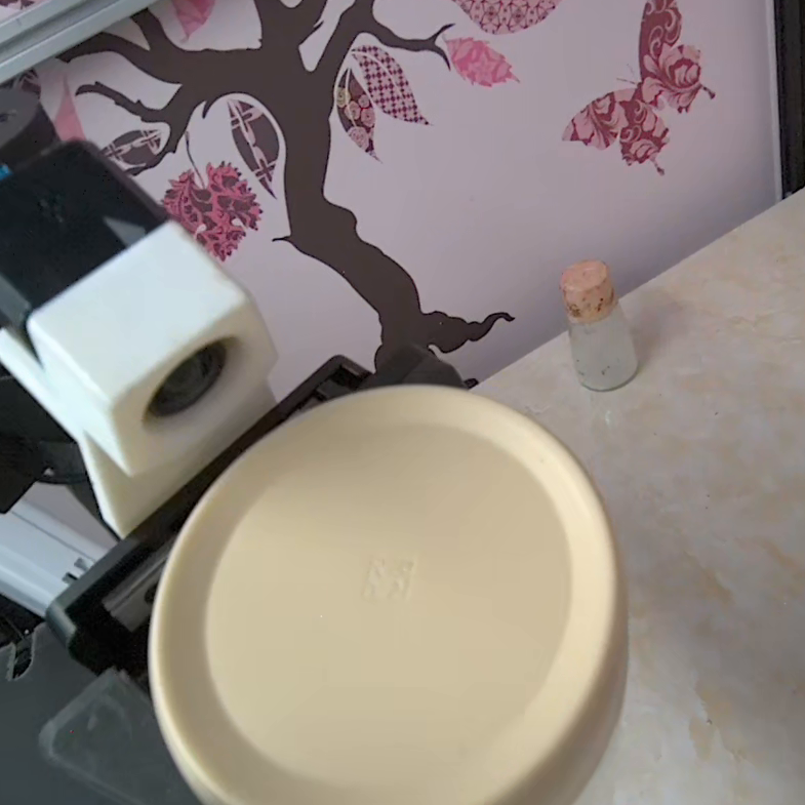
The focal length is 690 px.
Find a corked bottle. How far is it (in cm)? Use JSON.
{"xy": [597, 325], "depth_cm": 65.6}
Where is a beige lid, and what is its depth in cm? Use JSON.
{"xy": [392, 619], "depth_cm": 11.5}
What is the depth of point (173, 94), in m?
0.582
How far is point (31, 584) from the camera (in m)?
0.428
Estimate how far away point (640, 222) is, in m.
0.820
